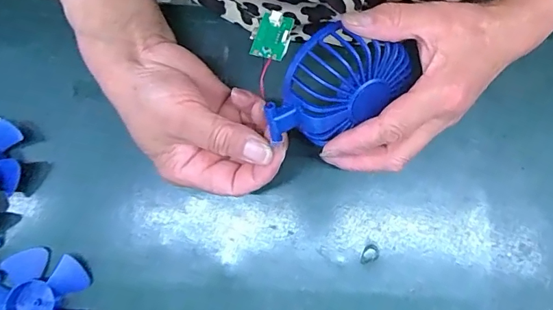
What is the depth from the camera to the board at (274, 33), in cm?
26.8
